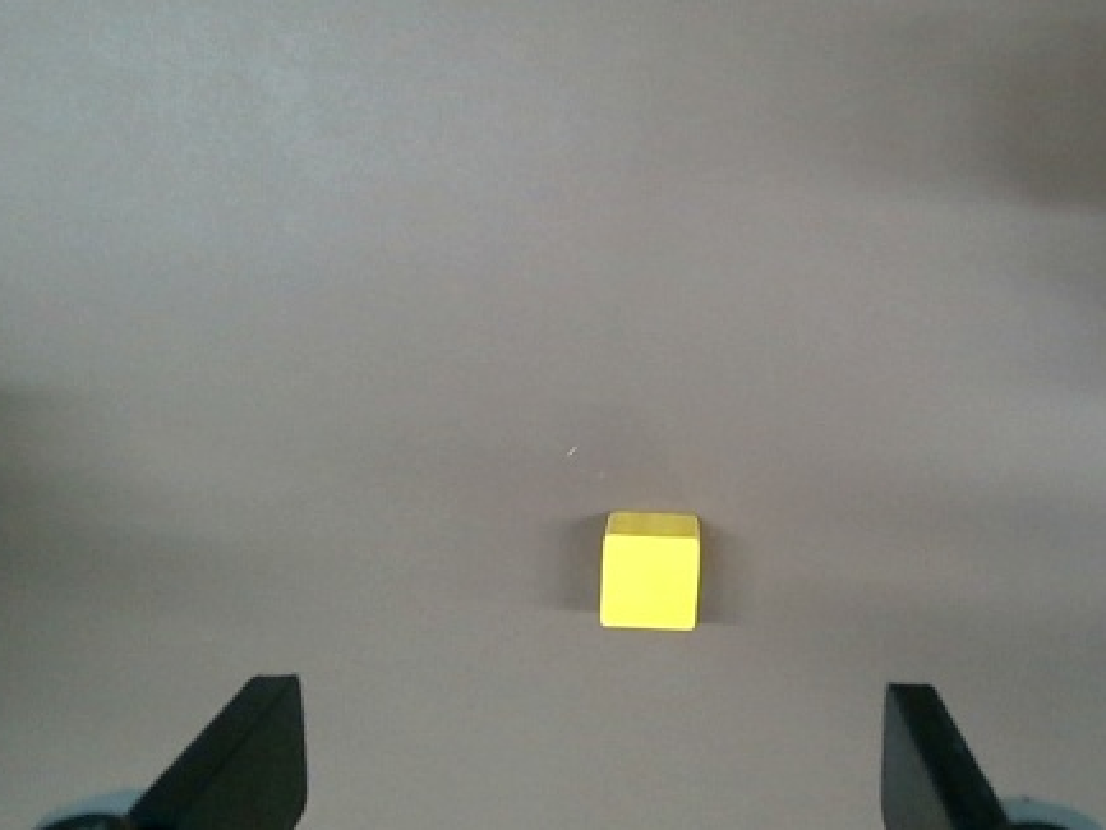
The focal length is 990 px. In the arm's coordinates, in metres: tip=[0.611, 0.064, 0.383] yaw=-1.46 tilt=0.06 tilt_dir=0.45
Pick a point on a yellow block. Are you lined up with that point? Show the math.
Yellow block: pixel (652, 550)
Where the gripper would land: (656, 414)
Offset right in the image ≈ -0.002 m
Offset up in the image ≈ -0.064 m
Image right, in the arm's axes = (cos(yaw), sin(yaw)) = (cos(-1.46), sin(-1.46)) = (0.111, -0.994)
Image up, in the arm's axes = (-sin(yaw), cos(yaw)) = (0.994, 0.111)
Move = offset right * image right + offset up * image up = -0.002 * (0.111, -0.994) + (-0.064) * (0.994, 0.111) = (-0.064, -0.005) m
Goal = tip + move = (0.611, 0.064) + (-0.064, -0.005) = (0.547, 0.059) m
Distance to move = sqrt((-0.064)^2 + (-0.005)^2) = 0.064 m
Lined up (within 0.02 m)? 0.064 >= 0.02, so no
